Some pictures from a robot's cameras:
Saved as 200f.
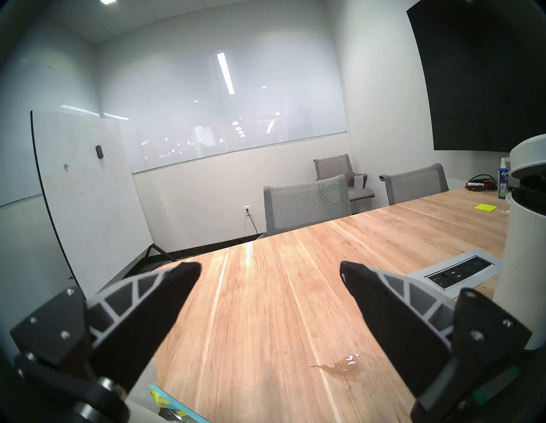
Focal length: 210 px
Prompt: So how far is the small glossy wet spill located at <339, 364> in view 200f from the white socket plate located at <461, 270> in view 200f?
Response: 0.38 m

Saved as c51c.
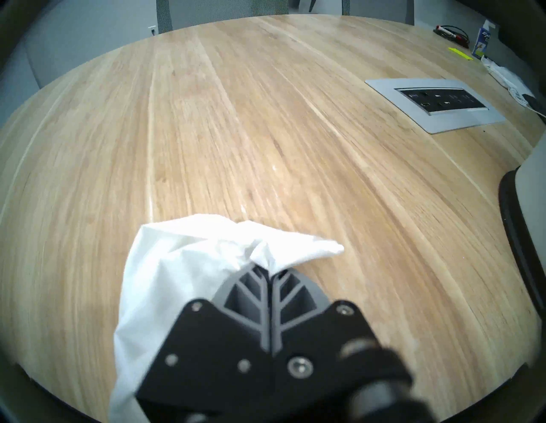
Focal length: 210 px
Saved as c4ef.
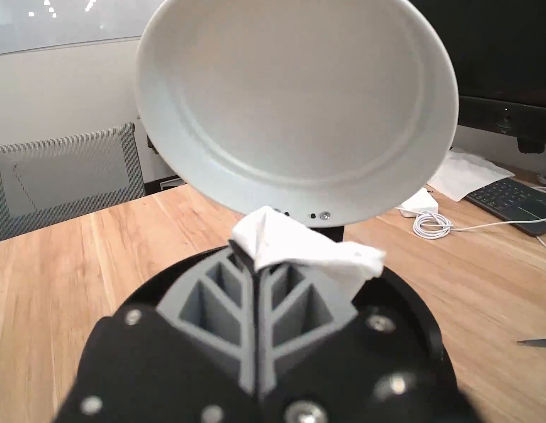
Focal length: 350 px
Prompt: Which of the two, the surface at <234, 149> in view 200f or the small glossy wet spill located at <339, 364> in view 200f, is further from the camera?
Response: the surface at <234, 149> in view 200f

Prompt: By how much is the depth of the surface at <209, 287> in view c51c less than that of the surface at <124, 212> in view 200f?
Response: 1.93 m

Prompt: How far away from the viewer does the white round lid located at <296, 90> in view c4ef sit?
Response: 0.20 m

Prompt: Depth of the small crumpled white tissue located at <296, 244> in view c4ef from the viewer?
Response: 0.13 m

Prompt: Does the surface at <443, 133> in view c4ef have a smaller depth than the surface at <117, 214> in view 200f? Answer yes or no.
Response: yes

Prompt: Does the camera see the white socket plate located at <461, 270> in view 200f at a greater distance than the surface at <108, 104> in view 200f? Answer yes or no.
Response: no

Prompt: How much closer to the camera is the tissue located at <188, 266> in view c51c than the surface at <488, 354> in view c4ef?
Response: 0.29 m

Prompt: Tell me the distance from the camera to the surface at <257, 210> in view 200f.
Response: 2.68 m

